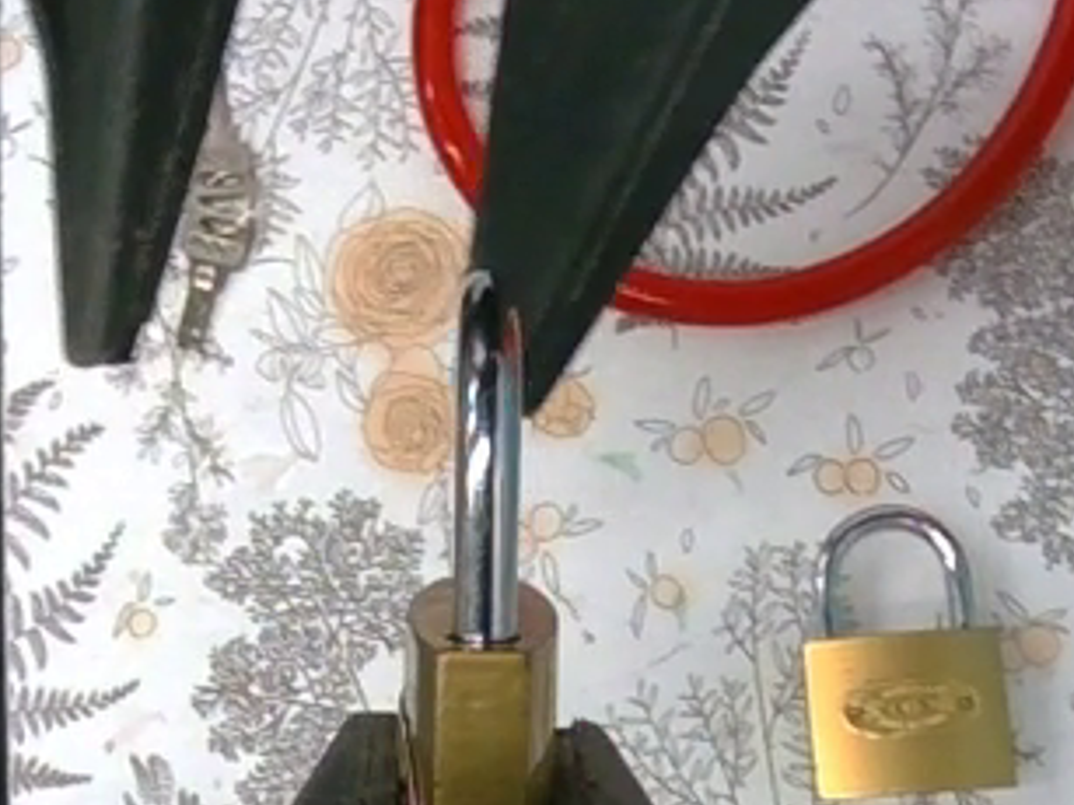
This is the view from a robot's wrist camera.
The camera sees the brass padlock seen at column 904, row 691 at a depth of 14 in.
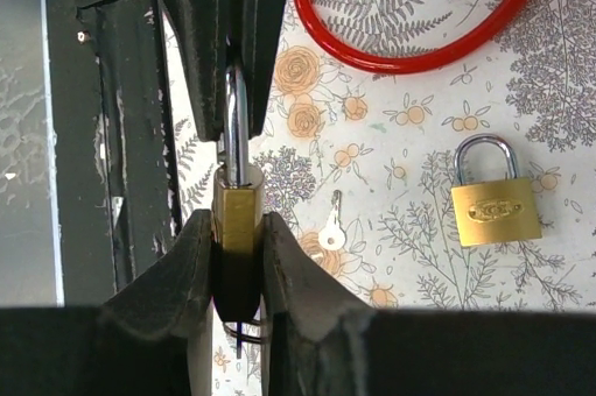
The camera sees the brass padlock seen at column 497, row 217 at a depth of 12 in.
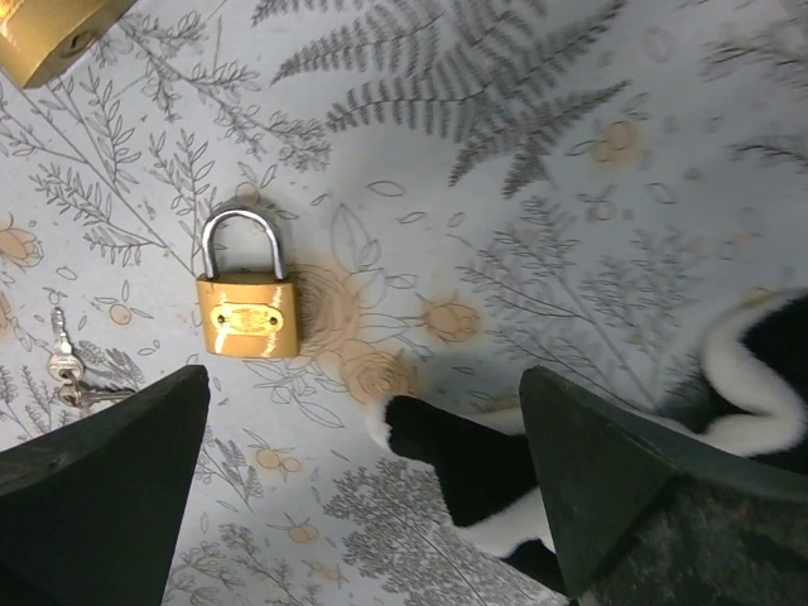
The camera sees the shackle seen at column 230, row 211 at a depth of 8 in.
